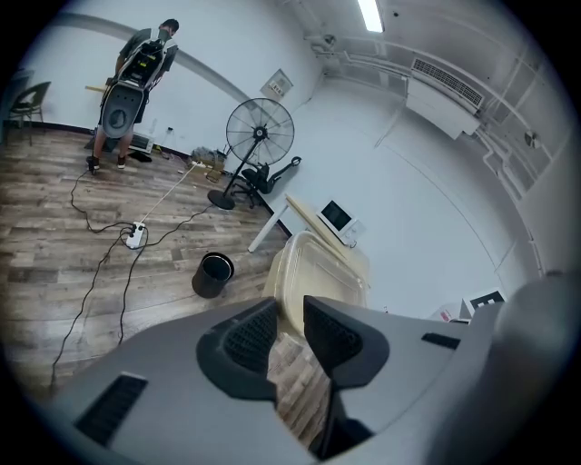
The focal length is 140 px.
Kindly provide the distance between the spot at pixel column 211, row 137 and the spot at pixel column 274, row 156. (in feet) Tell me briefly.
Straight line: 4.9 ft.
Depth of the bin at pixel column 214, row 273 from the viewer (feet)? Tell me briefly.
3.3 ft.
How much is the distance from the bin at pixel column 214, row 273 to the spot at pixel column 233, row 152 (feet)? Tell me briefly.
It comes to 4.6 ft.
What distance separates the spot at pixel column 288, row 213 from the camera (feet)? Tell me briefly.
8.5 ft.
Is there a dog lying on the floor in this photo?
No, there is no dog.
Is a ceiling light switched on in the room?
Yes, a bright rectangular light is lit on the ceiling.
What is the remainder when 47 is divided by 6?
The remainder is 5.
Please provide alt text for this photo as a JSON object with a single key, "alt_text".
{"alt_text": "Wide-angle view past gripper jaws of a white-walled room with a wood-patterned floor, a black fan, a pale plastic container and a person standing in the background."}
